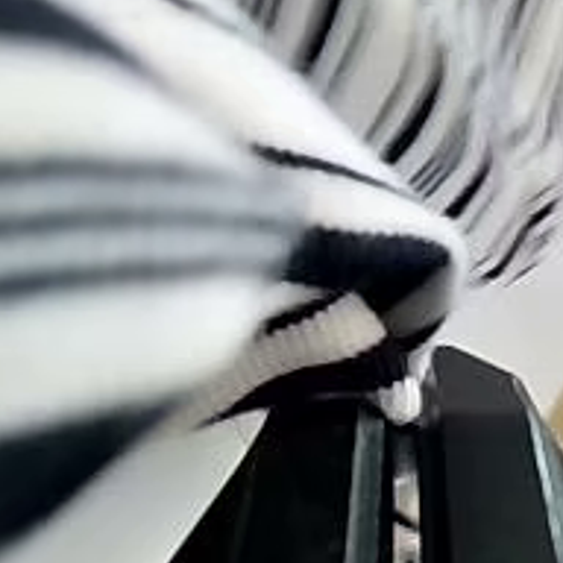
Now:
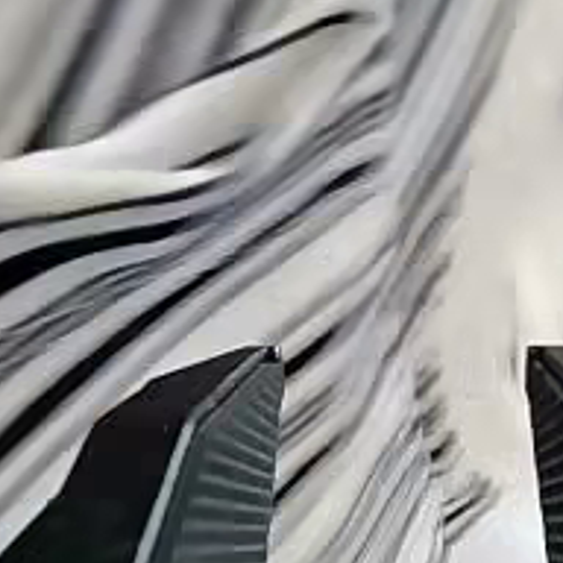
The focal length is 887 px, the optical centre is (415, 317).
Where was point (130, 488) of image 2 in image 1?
on the gripper
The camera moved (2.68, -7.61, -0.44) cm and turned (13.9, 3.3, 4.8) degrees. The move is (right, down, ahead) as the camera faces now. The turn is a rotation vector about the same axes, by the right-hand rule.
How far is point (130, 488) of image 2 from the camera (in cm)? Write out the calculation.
Match in image 1: it moves with the camera, so can't triangulate
Depth ≈ 7.1 cm
